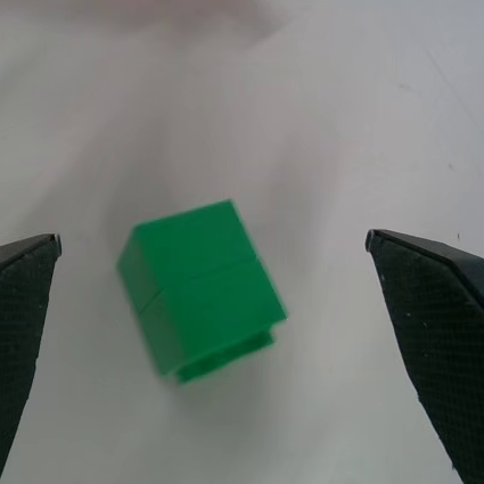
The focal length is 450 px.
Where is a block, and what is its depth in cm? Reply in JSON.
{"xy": [202, 288], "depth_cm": 12.1}
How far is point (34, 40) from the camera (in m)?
0.174
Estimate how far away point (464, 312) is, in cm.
6.9
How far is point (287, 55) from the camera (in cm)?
21.9
